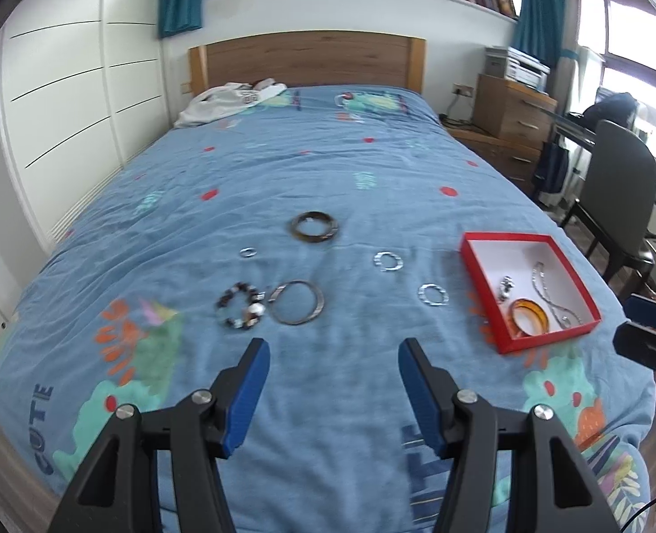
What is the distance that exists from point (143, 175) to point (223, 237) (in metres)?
0.558

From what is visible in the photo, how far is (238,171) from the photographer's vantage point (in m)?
0.647

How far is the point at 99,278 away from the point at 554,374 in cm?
74.0

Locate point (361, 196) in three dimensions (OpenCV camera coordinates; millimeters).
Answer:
(68, -145, 555)

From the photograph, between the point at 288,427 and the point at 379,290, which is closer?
the point at 288,427

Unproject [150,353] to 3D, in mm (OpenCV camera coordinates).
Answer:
(-231, 112, 291)

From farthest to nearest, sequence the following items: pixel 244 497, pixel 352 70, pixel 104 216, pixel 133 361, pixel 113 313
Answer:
pixel 352 70 > pixel 104 216 > pixel 113 313 > pixel 133 361 > pixel 244 497

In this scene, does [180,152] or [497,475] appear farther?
[180,152]

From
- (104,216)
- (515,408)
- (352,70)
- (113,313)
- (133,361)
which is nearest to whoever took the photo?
(515,408)

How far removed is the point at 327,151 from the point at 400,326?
597 mm

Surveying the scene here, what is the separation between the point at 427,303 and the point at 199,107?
1536mm

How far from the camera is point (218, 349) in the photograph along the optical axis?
0.996ft

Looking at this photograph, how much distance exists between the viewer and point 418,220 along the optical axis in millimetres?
491

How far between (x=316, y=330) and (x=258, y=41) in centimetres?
186.4

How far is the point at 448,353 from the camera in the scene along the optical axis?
29.1cm

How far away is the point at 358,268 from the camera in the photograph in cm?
39.4

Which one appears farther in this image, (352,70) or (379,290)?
(352,70)

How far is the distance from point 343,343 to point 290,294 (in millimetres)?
102

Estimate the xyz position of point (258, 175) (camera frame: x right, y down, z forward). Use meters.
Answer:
(-0.169, -0.221, 0.629)

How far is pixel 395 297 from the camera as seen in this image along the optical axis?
35.2 cm

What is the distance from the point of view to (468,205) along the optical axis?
0.545 meters

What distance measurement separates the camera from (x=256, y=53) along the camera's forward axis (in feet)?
4.435

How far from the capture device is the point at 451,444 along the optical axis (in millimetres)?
59
